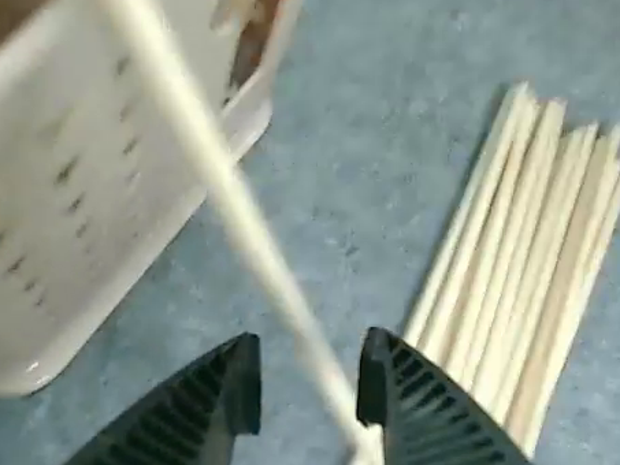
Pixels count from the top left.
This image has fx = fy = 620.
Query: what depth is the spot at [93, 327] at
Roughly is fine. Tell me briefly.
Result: Roughly 8 in from the viewpoint.
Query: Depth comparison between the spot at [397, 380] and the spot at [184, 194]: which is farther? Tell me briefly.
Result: I think the spot at [184, 194].
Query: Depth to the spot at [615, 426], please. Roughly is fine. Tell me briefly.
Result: 10 in.
